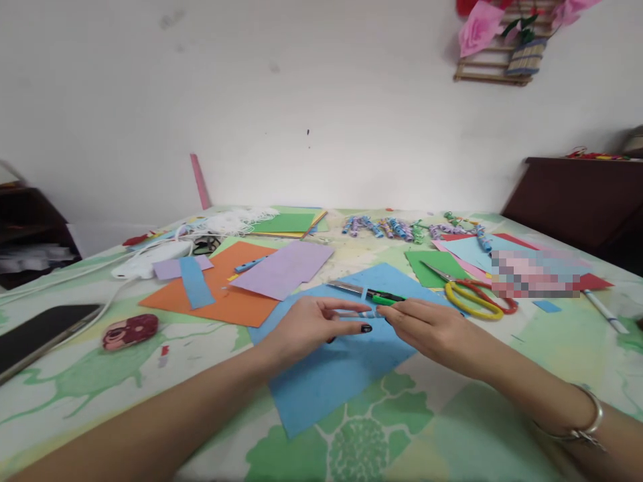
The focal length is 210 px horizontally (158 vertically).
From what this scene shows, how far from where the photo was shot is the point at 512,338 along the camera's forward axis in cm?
26.1

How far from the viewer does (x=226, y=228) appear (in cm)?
62.9

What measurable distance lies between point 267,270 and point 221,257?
0.13m

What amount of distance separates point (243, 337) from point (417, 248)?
44.4 cm

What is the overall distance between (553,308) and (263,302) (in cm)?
49.2

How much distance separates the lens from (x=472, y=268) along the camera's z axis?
428 mm

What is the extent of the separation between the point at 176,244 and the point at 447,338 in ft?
1.95

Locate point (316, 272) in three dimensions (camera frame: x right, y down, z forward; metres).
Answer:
(-0.009, 0.086, 0.437)

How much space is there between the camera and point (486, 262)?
17.78 inches

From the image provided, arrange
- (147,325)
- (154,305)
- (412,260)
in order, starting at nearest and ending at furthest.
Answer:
1. (147,325)
2. (154,305)
3. (412,260)

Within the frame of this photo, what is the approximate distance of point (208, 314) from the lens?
347 millimetres

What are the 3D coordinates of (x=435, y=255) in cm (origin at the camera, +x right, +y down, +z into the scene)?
(28.0, 4.7, 48.4)

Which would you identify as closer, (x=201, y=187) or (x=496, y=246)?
(x=496, y=246)

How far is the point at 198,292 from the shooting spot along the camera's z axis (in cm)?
39.8

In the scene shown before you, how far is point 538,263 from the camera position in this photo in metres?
0.41

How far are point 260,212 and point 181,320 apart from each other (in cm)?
48.1

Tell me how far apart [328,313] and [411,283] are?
0.21 metres

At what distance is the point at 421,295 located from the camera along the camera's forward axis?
14.04 inches

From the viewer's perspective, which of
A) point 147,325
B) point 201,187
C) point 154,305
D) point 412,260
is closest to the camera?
point 147,325

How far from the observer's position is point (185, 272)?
0.45 meters

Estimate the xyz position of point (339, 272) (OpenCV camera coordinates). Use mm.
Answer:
(38, 87, 435)

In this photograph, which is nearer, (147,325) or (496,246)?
(147,325)
